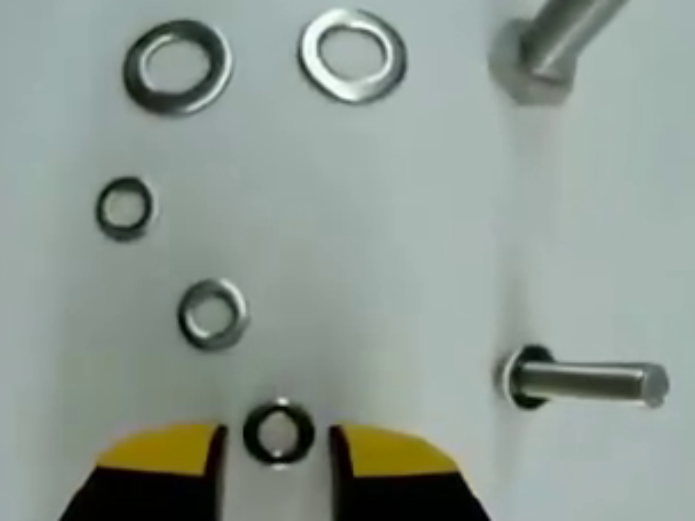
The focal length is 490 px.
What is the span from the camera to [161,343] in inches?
4.92

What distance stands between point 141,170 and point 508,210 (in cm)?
11.3

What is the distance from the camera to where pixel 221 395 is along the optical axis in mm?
125

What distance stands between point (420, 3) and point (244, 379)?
13.8 cm

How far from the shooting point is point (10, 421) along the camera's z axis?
113 millimetres

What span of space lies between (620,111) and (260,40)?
13.8 cm

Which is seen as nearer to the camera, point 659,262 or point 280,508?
point 280,508

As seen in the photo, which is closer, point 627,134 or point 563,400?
point 563,400

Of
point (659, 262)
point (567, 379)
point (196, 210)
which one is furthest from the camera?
point (659, 262)

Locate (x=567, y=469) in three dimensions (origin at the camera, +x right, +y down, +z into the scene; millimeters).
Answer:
(74, 68, 137)

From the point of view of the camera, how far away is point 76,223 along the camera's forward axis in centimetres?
12.6

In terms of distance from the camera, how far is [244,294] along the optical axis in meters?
0.131

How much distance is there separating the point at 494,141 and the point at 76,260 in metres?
0.134

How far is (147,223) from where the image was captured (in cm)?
12.9

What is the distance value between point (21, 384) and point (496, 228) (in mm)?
150

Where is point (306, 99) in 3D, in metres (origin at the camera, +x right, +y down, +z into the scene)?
(-0.012, -0.049, 0.143)

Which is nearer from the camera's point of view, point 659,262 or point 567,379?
point 567,379

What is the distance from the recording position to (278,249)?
134 millimetres

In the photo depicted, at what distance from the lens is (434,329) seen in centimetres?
13.7

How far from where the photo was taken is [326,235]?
13.7 centimetres

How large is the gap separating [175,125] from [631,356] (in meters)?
0.169

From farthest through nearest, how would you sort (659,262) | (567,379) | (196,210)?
(659,262) > (196,210) > (567,379)

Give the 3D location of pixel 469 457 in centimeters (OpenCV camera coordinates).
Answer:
(3.7, 5.8, 13.3)
